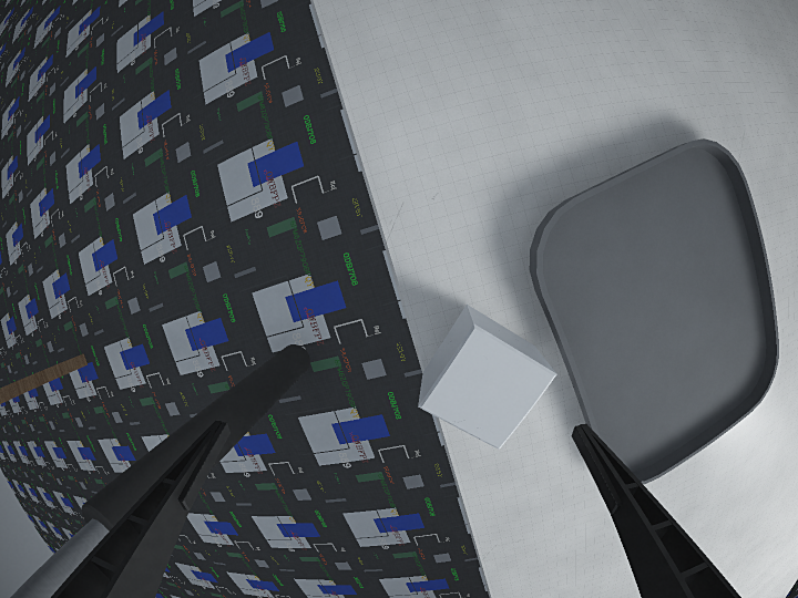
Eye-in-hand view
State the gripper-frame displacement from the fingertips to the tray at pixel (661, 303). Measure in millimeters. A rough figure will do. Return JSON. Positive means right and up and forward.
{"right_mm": 160, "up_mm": 5, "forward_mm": 92}
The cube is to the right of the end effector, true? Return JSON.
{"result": true}
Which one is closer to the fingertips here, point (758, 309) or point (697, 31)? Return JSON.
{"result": "point (758, 309)"}
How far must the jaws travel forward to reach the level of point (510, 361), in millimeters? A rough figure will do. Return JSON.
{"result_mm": 56}
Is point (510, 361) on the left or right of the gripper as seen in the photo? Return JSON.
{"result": "right"}
